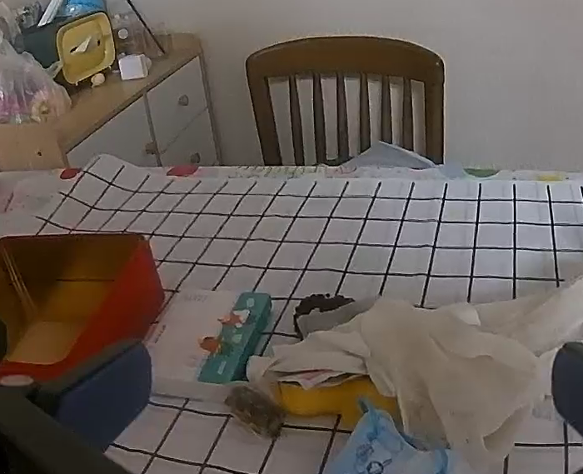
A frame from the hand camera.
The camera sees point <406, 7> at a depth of 125.1 cm.
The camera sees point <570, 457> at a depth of 34.4 cm.
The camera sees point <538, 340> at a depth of 38.0 cm.
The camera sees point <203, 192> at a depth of 75.1 cm.
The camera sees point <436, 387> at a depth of 35.6 cm.
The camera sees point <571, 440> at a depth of 35.5 cm.
